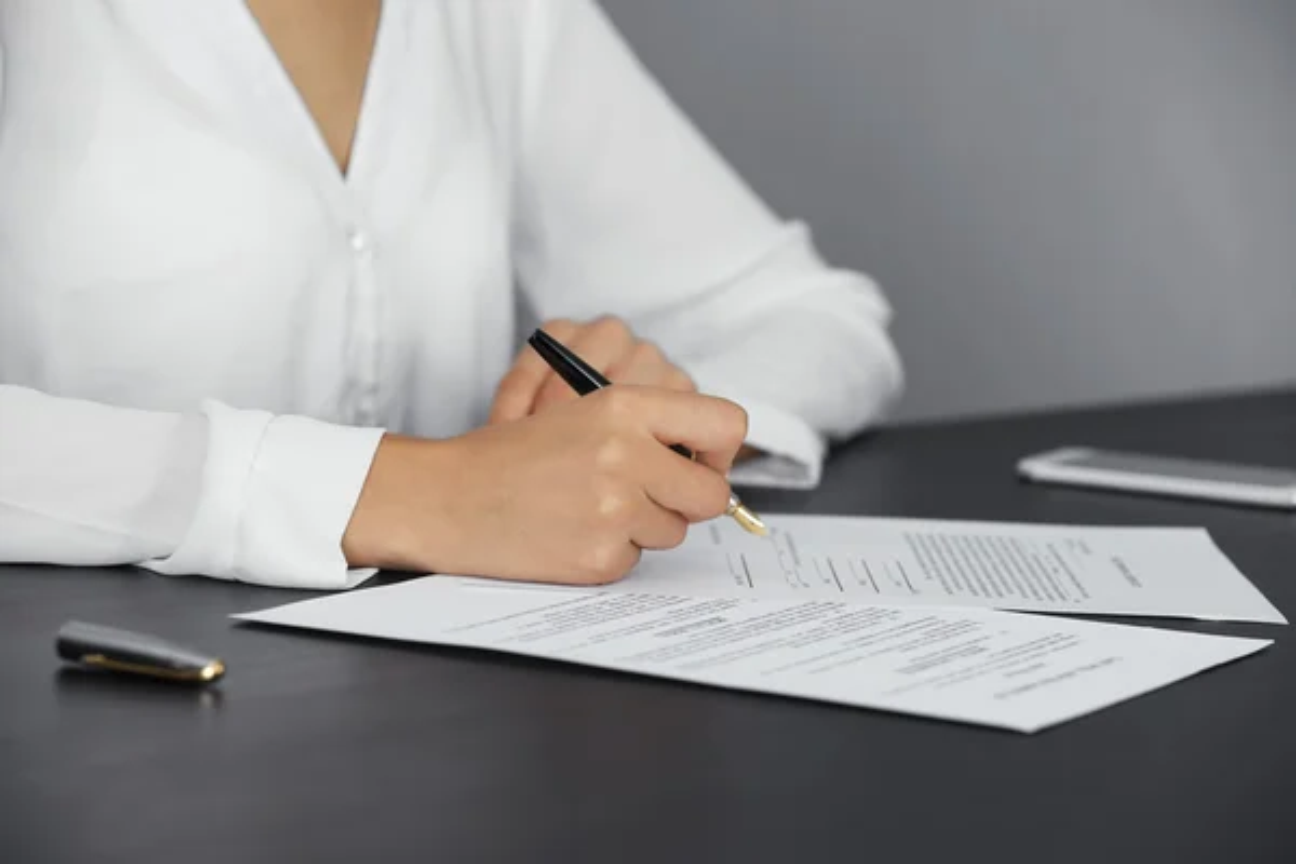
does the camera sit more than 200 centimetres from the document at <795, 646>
No.
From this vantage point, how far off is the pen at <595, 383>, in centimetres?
96.8 centimetres.
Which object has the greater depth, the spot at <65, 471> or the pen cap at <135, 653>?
The spot at <65, 471>.
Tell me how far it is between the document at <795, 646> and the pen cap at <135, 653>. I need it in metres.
0.202 metres.
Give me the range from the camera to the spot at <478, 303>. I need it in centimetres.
123.9 centimetres.
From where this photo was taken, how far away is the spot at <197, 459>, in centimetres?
93.2 centimetres.
